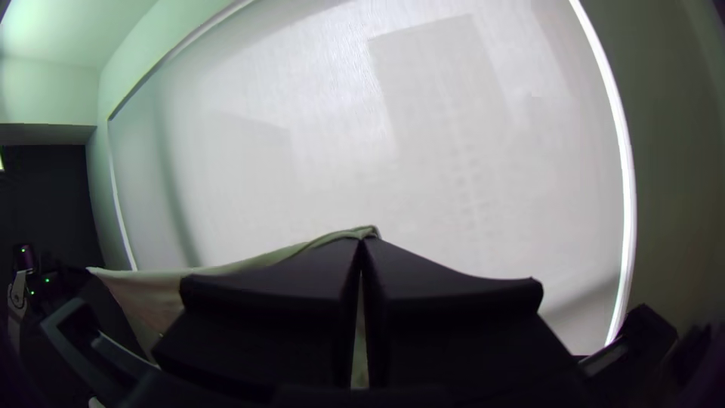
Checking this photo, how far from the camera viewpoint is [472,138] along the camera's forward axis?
0.504m

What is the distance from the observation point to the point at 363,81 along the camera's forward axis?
0.539 meters

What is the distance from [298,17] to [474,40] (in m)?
0.427

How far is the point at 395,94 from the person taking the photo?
1.733ft

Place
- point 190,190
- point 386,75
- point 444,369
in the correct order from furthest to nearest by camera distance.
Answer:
1. point 190,190
2. point 386,75
3. point 444,369

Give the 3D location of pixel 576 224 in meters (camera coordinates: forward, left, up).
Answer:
(0.457, -0.512, -0.122)

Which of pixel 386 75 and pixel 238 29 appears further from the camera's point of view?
pixel 238 29

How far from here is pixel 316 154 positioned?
575 mm

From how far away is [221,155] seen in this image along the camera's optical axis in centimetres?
63.1

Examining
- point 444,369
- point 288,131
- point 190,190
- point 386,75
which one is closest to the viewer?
point 444,369

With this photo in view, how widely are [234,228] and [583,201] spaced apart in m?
0.906

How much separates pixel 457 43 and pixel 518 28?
0.555 feet

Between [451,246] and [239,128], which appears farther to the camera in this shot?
[239,128]

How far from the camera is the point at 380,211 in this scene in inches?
21.96

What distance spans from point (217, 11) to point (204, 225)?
66.4 centimetres

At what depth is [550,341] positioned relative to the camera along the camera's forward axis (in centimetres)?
2.9

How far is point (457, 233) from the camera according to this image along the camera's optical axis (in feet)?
1.728

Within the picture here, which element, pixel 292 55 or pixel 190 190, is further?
pixel 190 190

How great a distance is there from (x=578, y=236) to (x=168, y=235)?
4.120 ft

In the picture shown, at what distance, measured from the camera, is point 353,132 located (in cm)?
55.4

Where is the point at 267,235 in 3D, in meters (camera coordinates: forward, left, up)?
(0.622, 0.245, -0.159)

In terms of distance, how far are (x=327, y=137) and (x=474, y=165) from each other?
1.060ft

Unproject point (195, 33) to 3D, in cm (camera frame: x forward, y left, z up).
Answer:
(62.1, 54.2, 45.3)
